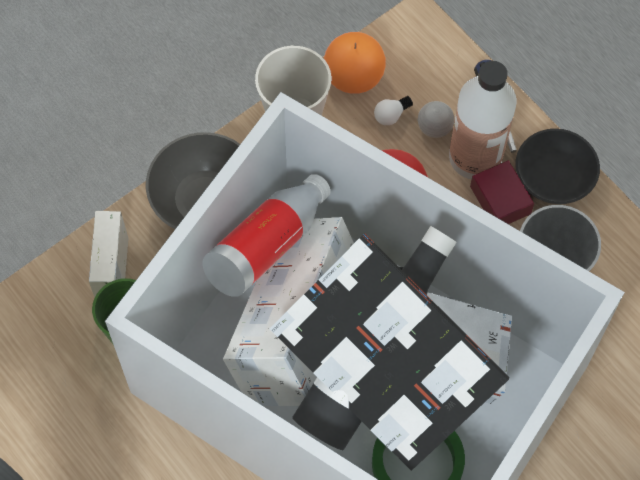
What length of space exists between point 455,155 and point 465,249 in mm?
198

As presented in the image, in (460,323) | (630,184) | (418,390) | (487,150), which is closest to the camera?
(418,390)

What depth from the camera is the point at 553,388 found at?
1421 millimetres

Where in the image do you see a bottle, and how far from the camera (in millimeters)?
[264,236], 1525 millimeters

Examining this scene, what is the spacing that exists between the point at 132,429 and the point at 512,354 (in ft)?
1.385

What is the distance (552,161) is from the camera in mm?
1759

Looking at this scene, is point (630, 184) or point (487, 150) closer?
point (487, 150)

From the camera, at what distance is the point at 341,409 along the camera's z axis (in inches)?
57.32

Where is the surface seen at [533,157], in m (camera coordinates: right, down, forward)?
(0.248, -0.096, 1.758)

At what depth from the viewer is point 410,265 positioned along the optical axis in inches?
57.88

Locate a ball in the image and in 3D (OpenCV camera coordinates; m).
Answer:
[436,119], at (0.134, -0.138, 1.740)

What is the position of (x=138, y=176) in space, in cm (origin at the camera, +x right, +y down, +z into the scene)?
(-29.5, -10.3, 246.4)

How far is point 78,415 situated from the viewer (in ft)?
5.375

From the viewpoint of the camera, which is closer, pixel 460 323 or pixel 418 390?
pixel 418 390

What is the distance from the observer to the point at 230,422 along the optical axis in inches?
58.44

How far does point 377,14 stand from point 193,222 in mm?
1181

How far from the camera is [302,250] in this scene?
5.175 feet

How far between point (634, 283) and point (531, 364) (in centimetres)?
15.6

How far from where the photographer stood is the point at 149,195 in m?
1.698
